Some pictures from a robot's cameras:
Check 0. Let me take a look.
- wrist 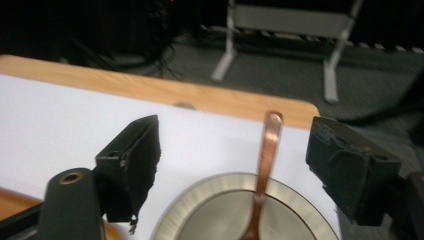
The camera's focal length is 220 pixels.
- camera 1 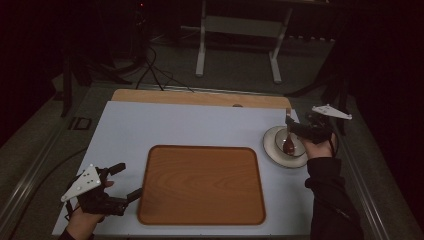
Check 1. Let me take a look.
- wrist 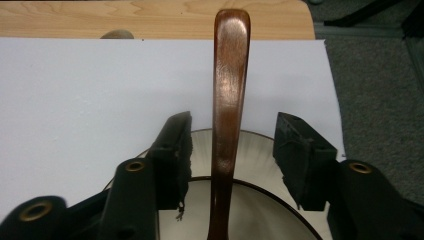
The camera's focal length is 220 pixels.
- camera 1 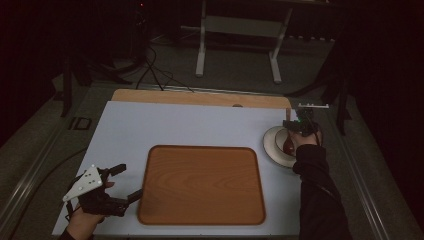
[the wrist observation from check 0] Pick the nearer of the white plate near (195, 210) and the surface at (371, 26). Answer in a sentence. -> The nearer one is the white plate near (195, 210).
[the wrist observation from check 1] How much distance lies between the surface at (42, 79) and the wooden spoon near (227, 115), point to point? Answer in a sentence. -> The distance is about 10.0 inches.
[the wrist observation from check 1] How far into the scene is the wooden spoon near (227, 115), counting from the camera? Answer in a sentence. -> I'd say 3.0 inches.
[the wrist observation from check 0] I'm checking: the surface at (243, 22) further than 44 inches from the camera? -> yes
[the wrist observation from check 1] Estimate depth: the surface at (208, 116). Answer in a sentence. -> The depth is 8.0 inches.
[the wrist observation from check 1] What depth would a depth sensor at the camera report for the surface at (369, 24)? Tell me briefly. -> Around 42.8 inches.
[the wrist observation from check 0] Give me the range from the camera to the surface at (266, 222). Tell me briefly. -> About 9.0 inches from the camera.
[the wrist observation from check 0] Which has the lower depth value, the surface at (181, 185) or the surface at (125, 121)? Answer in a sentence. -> The surface at (181, 185) is nearer.
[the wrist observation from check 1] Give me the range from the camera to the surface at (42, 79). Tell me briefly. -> 9.3 inches or so.
